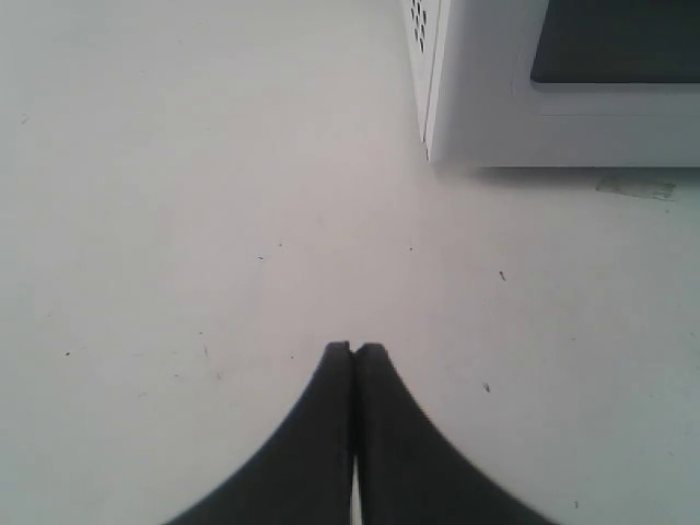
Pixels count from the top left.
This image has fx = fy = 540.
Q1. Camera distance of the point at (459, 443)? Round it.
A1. 9 inches

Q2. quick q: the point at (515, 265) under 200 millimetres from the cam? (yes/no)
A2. no

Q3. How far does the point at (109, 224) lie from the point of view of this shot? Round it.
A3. 13 inches

